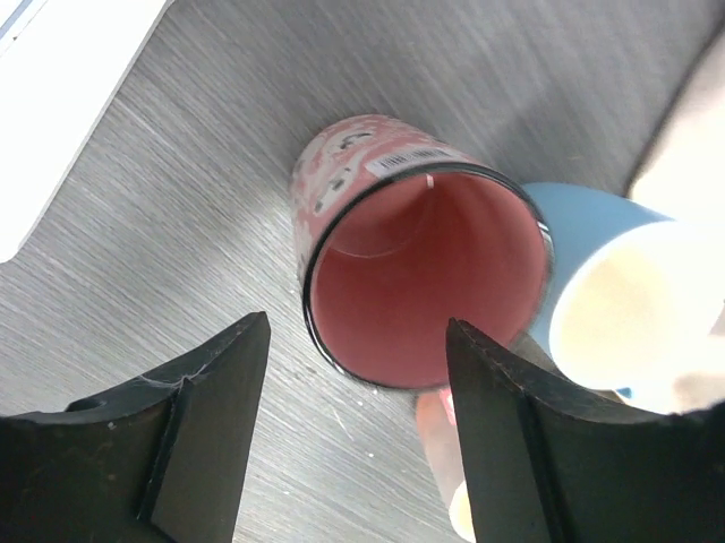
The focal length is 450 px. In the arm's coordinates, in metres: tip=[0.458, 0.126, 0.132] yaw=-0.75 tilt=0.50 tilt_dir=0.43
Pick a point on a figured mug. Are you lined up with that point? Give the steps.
Figured mug: pixel (419, 284)
Spot straight below the gripper: (318, 222)
Offset right in the picture ≈ 0.045 m
Offset up in the picture ≈ -0.019 m
Picture right, in the arm's axes = (cos(yaw), sin(yaw)) = (cos(-0.75), sin(-0.75)) = (0.732, -0.682)
Picture up, in the arm's axes = (-sin(yaw), cos(yaw)) = (0.682, 0.732)
Move = offset right * picture right + offset up * picture up = 0.045 * (0.732, -0.682) + (-0.019) * (0.682, 0.732) = (0.020, -0.045) m
Target = tip + move = (0.458, 0.126) + (0.020, -0.045) = (0.478, 0.081) m
Distance to move = sqrt(0.020^2 + (-0.045)^2) = 0.049 m
Lined up (within 0.02 m)? 0.049 >= 0.02, so no
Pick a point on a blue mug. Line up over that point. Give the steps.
Blue mug: pixel (612, 294)
Spot straight below the gripper: (318, 222)
Offset right in the picture ≈ 0.127 m
Offset up in the picture ≈ -0.014 m
Picture right, in the arm's axes = (cos(yaw), sin(yaw)) = (cos(-0.75), sin(-0.75)) = (0.732, -0.682)
Picture up, in the arm's axes = (-sin(yaw), cos(yaw)) = (0.682, 0.732)
Move = offset right * picture right + offset up * picture up = 0.127 * (0.732, -0.682) + (-0.014) * (0.682, 0.732) = (0.083, -0.097) m
Target = tip + move = (0.458, 0.126) + (0.083, -0.097) = (0.541, 0.029) m
Distance to move = sqrt(0.083^2 + (-0.097)^2) = 0.128 m
Lined up already (within 0.02 m)? 0.128 >= 0.02, so no
